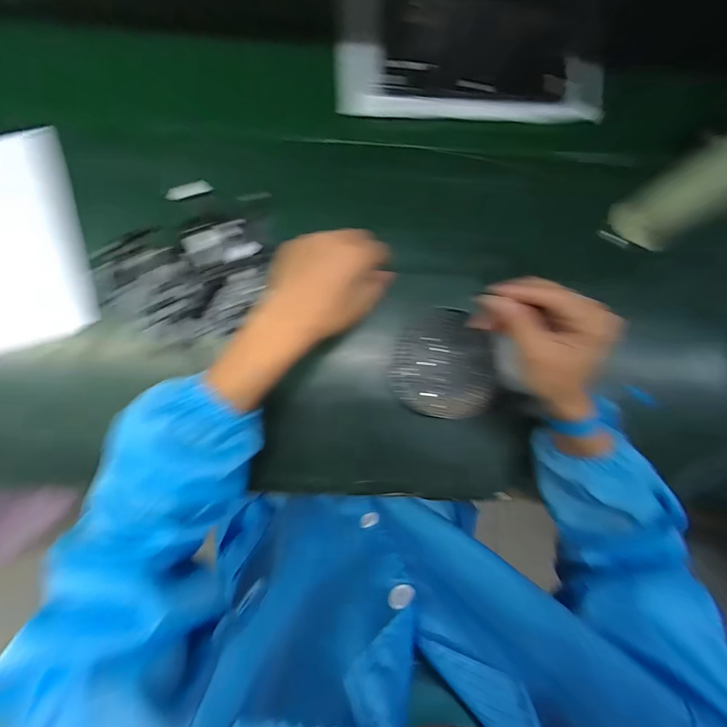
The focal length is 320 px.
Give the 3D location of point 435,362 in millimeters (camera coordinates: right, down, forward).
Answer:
(76, -1, 342)

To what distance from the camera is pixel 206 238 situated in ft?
1.100

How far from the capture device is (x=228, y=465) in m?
0.233

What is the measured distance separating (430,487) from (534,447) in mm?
116

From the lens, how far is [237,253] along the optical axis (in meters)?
0.337

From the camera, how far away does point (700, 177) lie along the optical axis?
21.8 centimetres

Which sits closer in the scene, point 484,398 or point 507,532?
point 484,398

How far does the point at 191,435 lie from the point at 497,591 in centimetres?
29.0

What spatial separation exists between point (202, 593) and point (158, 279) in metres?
0.287

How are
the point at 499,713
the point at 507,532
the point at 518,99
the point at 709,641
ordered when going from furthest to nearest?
the point at 507,532
the point at 518,99
the point at 709,641
the point at 499,713

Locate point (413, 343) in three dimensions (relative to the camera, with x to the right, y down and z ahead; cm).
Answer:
(5.4, -2.1, 34.6)

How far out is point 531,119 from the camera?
37.5 cm

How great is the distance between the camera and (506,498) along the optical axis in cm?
35.0

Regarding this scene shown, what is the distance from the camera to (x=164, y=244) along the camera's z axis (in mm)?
338

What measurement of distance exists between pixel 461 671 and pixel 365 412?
0.212 m

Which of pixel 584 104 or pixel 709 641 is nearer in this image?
pixel 709 641

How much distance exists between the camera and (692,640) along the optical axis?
24.2 centimetres

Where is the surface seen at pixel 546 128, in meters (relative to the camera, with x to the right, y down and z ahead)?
(0.209, -0.269, 0.371)

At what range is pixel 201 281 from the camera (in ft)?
1.104

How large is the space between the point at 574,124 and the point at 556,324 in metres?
0.309

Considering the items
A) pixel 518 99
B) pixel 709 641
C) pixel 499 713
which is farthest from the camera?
pixel 518 99

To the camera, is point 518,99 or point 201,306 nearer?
point 201,306

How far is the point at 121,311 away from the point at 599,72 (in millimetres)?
610
